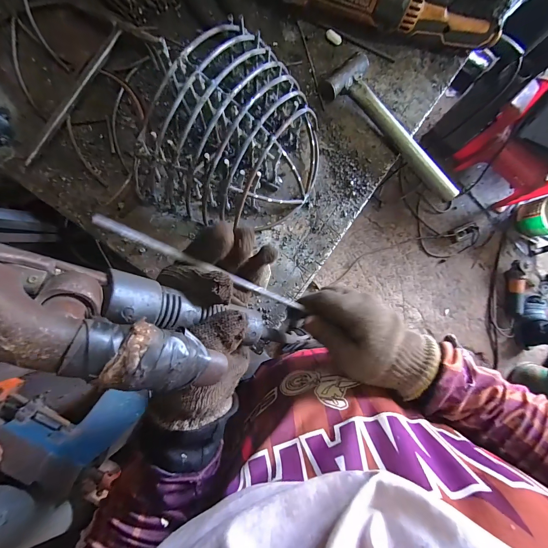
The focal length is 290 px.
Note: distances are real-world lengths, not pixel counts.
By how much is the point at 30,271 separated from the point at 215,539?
0.173 m

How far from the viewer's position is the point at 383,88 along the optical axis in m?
0.439

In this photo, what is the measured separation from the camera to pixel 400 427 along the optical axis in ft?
0.802

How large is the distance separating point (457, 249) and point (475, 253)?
0.105 meters

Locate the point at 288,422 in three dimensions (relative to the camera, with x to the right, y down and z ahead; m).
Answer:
(0.013, 0.136, 0.269)

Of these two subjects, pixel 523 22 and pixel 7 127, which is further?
pixel 523 22

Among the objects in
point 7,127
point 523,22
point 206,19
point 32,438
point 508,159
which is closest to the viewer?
point 7,127

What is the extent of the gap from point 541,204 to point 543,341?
60.7 cm

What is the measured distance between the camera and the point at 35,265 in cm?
15.4

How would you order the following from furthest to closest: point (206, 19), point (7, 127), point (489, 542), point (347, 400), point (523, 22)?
point (523, 22)
point (206, 19)
point (7, 127)
point (347, 400)
point (489, 542)

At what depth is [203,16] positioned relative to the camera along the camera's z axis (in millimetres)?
413

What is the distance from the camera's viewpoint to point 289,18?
1.411 ft

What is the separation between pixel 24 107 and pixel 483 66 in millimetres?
1711

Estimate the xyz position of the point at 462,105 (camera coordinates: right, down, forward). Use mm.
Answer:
(807, -722, 1261)

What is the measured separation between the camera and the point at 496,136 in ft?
4.013

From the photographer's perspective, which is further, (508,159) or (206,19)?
(508,159)

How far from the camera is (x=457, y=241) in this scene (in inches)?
54.25

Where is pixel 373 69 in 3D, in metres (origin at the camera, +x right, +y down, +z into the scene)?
(0.149, -0.305, 0.439)

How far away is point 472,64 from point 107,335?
6.052 feet

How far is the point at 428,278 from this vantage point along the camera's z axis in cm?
137.7

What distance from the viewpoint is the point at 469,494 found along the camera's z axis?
0.183 meters

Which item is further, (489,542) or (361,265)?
(361,265)

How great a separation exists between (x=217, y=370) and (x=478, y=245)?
1597mm
